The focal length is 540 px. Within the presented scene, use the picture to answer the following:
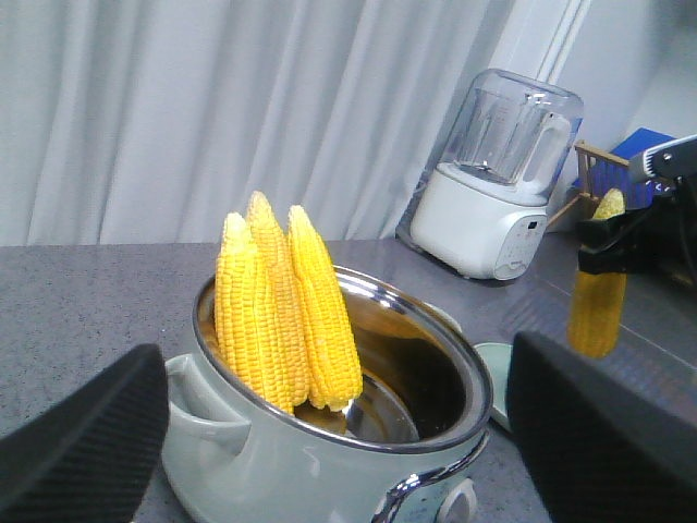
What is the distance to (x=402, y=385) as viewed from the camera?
0.492 meters

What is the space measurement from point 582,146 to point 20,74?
1.226 meters

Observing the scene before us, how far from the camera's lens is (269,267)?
1.415ft

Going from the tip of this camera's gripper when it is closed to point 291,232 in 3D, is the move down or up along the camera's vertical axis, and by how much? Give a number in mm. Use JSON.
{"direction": "up", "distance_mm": 36}

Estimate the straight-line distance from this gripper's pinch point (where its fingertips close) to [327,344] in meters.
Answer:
0.330

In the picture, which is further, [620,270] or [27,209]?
[27,209]

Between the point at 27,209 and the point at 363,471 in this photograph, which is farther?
the point at 27,209

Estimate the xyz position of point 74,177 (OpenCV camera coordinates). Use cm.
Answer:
(-30.4, -7.3, 64.0)

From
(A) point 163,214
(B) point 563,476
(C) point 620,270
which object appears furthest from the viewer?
(A) point 163,214

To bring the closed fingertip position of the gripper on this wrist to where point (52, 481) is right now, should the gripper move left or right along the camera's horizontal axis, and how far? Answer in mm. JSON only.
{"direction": "left", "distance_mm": 39}

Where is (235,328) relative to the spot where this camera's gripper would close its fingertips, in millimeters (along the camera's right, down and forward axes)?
(-69, 32, 257)

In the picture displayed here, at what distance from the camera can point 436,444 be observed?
34.7 cm

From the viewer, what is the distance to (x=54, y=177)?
625 millimetres

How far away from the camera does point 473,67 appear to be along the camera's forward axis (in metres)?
1.048

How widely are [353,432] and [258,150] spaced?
450 millimetres

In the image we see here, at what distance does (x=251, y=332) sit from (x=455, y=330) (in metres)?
0.192

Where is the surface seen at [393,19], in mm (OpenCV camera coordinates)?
(89, -333, 824)

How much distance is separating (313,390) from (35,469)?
37.6 cm

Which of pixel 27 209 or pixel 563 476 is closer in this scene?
pixel 563 476

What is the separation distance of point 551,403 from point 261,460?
0.252m

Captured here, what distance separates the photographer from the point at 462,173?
1.008 m

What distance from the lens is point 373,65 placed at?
2.780ft

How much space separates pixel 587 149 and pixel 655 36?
1.136ft

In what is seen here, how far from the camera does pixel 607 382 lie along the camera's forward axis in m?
0.095

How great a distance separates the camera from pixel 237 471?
1.068 feet

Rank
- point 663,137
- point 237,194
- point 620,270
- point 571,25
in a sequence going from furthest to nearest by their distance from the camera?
point 663,137, point 571,25, point 237,194, point 620,270

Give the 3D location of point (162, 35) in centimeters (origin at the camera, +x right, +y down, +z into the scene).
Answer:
(-19.9, -23.6, 63.2)
